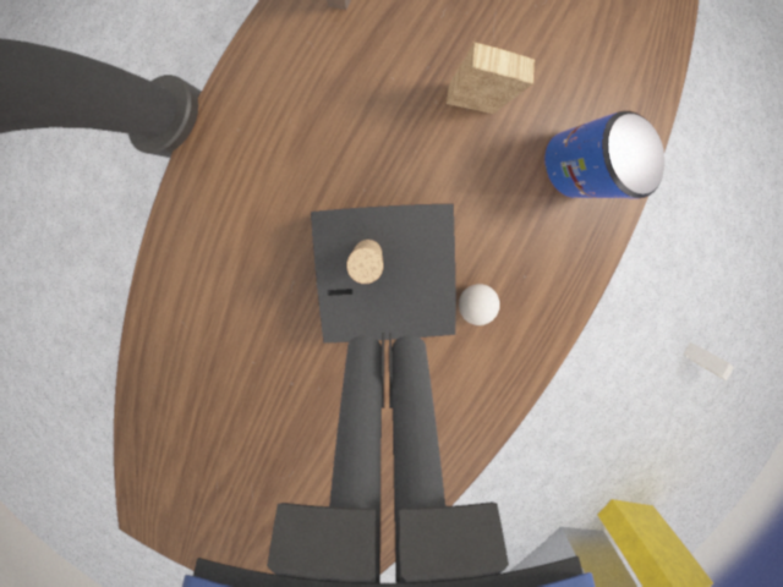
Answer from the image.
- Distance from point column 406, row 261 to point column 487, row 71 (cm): 16.4 centimeters
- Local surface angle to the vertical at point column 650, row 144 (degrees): 90 degrees
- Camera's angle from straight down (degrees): 14 degrees
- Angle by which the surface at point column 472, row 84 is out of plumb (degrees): 0 degrees
